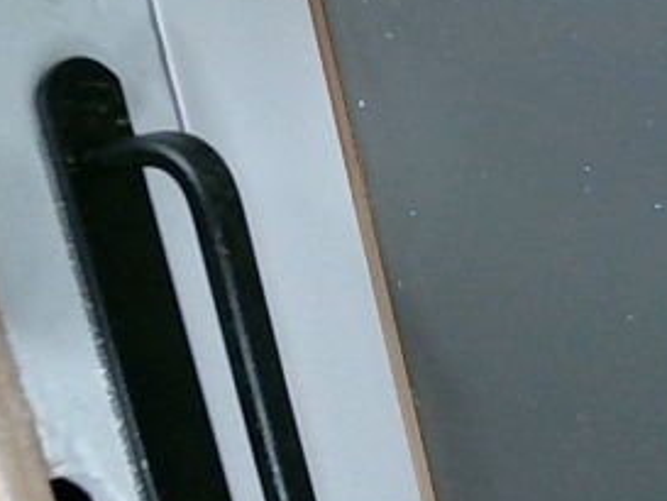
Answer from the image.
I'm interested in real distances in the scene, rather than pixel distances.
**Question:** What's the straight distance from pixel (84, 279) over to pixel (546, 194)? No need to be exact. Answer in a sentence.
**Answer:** distance from pixel (84, 279) to pixel (546, 194) is roughly 19cm

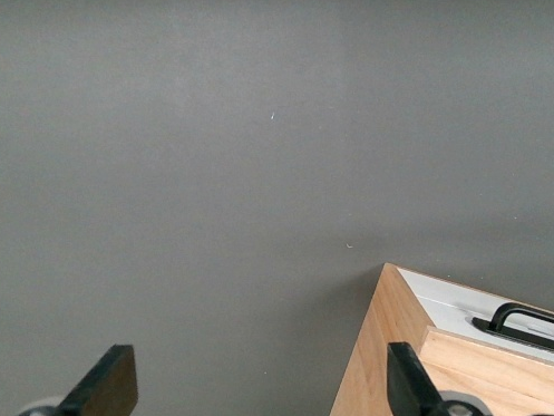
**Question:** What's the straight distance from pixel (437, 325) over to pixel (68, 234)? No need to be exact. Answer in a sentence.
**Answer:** distance from pixel (437, 325) to pixel (68, 234) is roughly 50cm

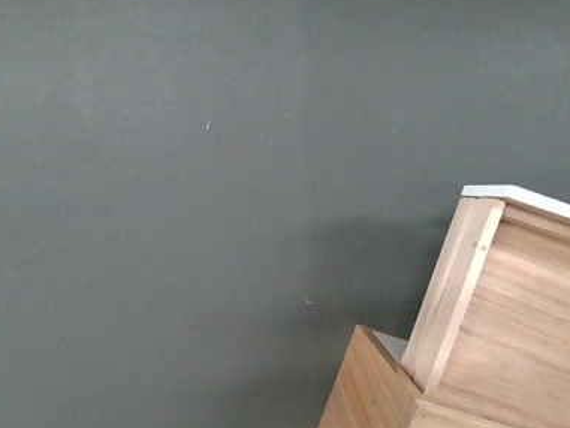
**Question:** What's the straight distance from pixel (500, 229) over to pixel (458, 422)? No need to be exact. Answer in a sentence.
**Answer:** distance from pixel (500, 229) to pixel (458, 422) is roughly 17cm

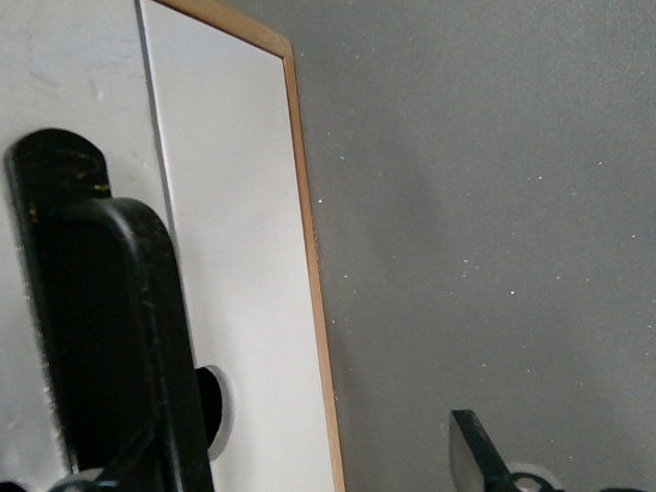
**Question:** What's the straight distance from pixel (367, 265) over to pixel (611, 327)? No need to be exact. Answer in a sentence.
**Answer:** distance from pixel (367, 265) to pixel (611, 327) is roughly 13cm

